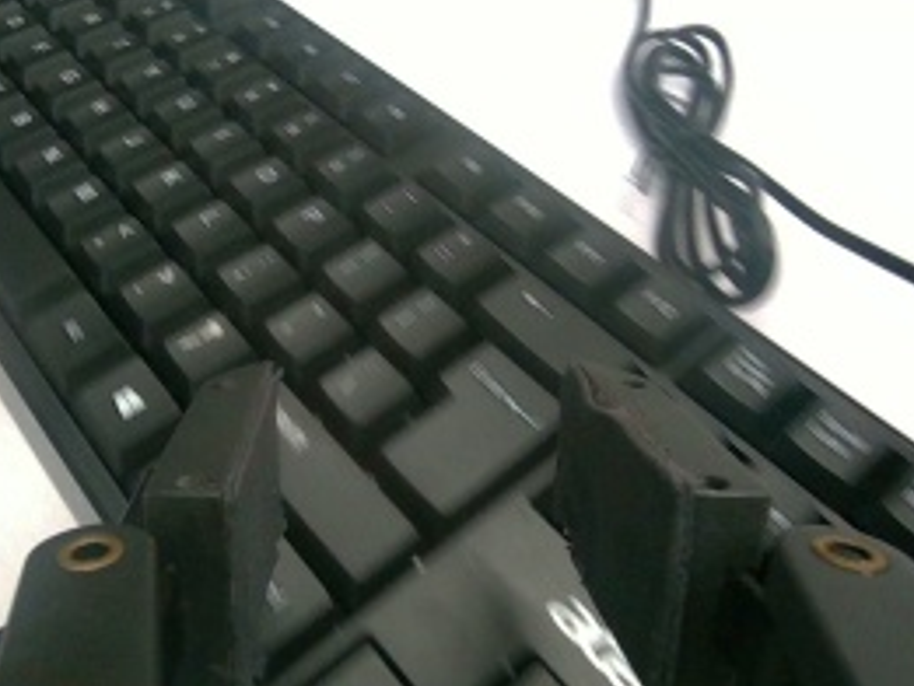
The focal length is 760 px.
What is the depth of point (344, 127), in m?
0.200
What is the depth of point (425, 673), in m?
0.121
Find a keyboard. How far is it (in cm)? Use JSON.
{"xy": [201, 204], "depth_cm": 18.3}
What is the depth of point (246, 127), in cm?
20.4
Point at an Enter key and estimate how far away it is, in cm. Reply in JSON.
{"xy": [460, 453], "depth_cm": 14.0}
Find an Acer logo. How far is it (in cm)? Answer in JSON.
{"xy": [572, 617], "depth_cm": 12.6}
